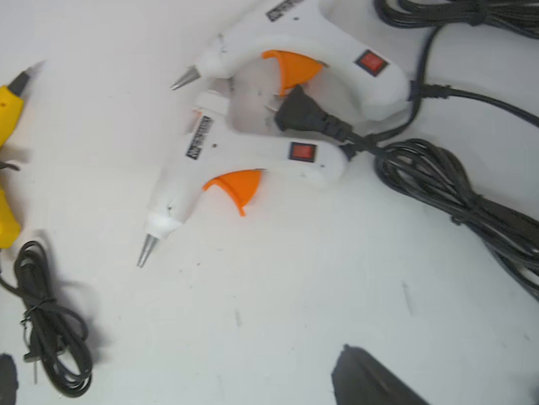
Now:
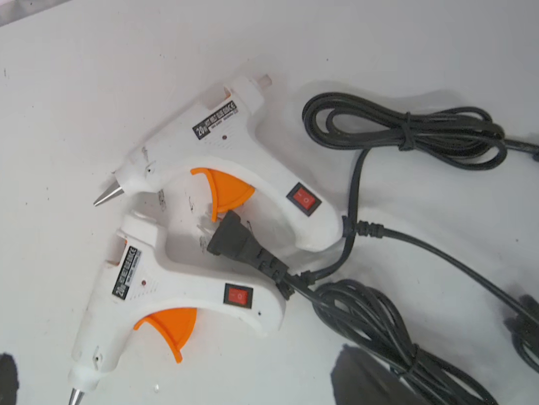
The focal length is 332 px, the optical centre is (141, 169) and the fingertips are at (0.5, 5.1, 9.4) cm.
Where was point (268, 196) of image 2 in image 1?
[335, 66]
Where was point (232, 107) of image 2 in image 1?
out of view
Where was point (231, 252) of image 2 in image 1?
[297, 119]
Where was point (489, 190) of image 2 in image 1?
out of view
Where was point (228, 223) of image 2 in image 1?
[294, 95]
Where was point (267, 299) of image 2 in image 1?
[330, 153]
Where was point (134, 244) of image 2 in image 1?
[207, 114]
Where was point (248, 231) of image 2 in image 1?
[313, 101]
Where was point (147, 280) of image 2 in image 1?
[218, 143]
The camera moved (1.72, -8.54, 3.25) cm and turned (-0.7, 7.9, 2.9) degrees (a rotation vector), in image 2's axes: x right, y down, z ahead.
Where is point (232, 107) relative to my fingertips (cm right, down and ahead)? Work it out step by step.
In image 1: out of view, so can't triangulate
Estimated depth ≈ 21.5 cm
Right of the camera ≈ 5.9 cm
Down from the camera ≈ -3.7 cm
From the fingertips = (right, down, depth) - fingertips = (5.9, -3.7, 21.5) - (0.5, 5.1, 9.4) = (5.4, -8.8, 12.1) cm
Would the fingertips close on that exact spot? no
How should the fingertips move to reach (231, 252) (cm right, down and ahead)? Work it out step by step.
In image 1: (297, 119)
Lens distortion: small
Corrected for the turn = (297, 119) rotated by (0.7, -7.9, -2.9) degrees = (242, 111)
Shift in y = 111 - 252 = -141 px
Pixels from centre = 111 - 169 = -58 px
Depth = (focal length * move down - pixels from centre * move ahead) / shift = (332 * (-8.54) - (-58) * 3.25) / (-141) = (-2835.28 - (-188.5)) / (-141) = -2646.78 / (-141) = 18.8 cm
Right of the camera ≈ 5.1 cm
Down from the camera ≈ 4.4 cm
From the fingertips = (right, down, depth) - fingertips = (5.1, 4.4, 18.8) - (0.5, 5.1, 9.4) = (4.6, -0.7, 9.4) cm
Would the fingertips close on that exact spot? no
